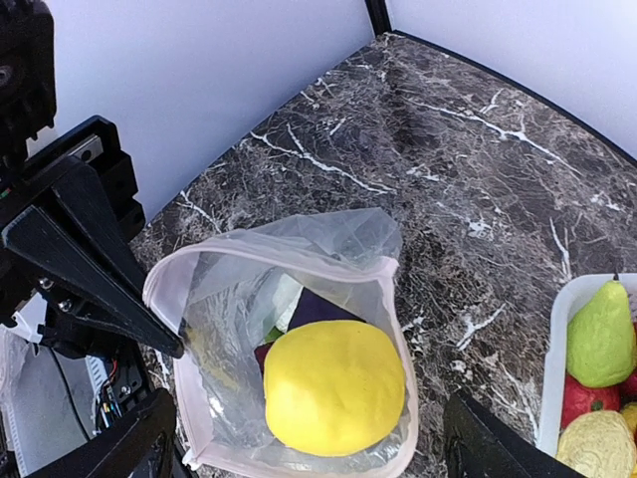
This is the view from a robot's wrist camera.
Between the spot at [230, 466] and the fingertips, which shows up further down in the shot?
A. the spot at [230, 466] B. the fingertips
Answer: A.
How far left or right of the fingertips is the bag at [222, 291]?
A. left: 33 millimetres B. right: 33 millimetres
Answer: A.
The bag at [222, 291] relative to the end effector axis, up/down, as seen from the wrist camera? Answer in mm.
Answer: Up: 15 millimetres
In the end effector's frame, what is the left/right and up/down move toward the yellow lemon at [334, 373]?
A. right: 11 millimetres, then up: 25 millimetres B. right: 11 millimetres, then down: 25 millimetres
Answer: B.
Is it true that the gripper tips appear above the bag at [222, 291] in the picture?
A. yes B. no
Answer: B.
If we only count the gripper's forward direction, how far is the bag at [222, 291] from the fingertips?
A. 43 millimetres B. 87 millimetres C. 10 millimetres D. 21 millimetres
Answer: A.
